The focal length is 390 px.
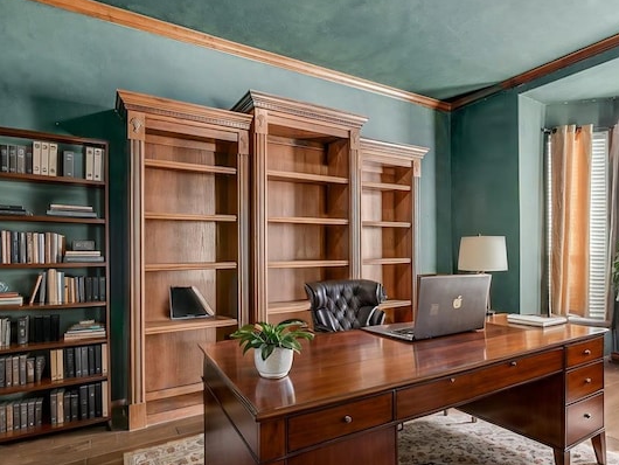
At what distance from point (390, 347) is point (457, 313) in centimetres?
41

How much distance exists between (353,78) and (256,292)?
247cm

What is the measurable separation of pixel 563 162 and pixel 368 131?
211 centimetres

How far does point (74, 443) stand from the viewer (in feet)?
7.88

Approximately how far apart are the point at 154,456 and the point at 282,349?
150 centimetres

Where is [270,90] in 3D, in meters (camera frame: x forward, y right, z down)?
(3.66, -0.36, -1.31)

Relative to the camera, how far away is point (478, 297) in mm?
1971

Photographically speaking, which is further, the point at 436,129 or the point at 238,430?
the point at 436,129

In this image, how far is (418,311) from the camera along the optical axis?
1.78 m

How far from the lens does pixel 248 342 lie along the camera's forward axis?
1347 mm

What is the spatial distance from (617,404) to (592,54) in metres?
2.97

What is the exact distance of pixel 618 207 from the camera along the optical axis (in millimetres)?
4004

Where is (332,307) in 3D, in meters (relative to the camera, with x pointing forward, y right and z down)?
(2.61, 0.15, 0.51)

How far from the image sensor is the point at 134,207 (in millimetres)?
2669

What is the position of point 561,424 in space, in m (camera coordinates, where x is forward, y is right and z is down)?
(1.86, 1.24, 0.95)

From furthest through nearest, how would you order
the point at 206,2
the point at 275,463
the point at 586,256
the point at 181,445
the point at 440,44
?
the point at 586,256 → the point at 440,44 → the point at 206,2 → the point at 181,445 → the point at 275,463

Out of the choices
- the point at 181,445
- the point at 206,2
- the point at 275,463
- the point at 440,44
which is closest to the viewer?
the point at 275,463

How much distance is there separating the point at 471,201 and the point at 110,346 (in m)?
3.96

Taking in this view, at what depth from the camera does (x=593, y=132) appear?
4.19 metres

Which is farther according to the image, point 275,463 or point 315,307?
point 315,307

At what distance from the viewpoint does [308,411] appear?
45.6 inches

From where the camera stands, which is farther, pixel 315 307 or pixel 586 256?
pixel 586 256

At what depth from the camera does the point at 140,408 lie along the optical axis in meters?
2.61
